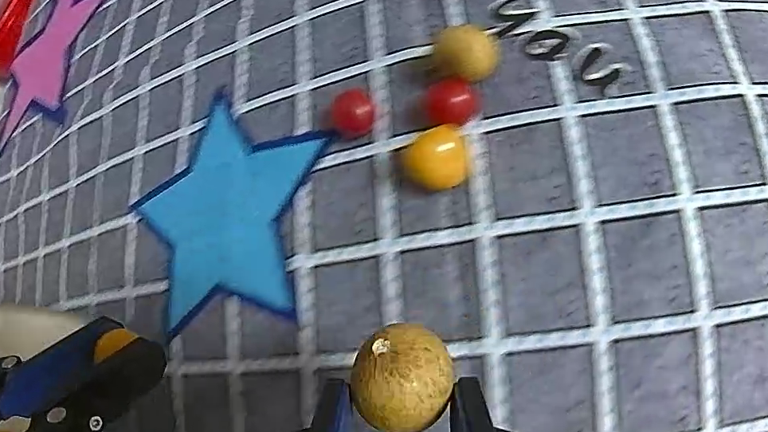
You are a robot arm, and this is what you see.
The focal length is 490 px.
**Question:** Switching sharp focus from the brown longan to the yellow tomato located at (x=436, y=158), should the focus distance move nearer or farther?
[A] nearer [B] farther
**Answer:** B

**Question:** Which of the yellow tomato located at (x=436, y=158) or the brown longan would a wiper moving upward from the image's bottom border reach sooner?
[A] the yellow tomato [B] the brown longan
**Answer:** B

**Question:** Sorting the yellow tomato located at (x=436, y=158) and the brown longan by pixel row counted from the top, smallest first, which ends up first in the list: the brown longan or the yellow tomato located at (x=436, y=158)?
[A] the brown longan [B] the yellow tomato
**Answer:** B

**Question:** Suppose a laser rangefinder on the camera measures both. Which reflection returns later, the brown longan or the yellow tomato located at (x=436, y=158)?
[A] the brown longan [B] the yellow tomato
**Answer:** B

